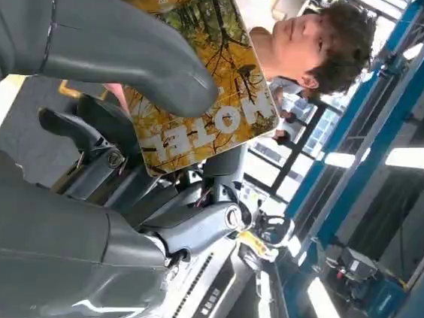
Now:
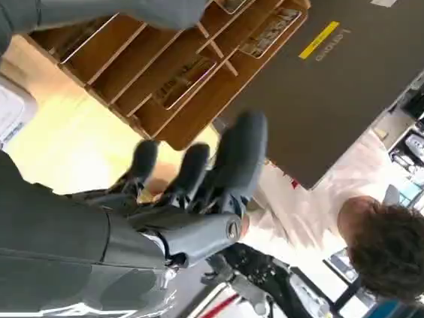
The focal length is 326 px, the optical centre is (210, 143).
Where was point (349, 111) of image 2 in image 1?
out of view
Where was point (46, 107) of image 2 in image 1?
out of view
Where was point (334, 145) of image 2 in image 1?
out of view
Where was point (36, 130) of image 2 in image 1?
out of view
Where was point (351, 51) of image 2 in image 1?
out of view
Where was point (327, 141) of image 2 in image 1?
out of view
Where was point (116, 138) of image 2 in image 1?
out of view
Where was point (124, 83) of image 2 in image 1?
out of view
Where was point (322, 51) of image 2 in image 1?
out of view
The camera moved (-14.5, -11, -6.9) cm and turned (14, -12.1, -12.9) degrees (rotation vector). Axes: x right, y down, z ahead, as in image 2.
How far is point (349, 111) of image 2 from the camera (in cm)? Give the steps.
In image 1: out of view, so can't triangulate
Estimated depth ≈ 38.5 cm
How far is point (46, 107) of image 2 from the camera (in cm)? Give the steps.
In image 1: out of view, so can't triangulate
Estimated depth ≈ 32.9 cm
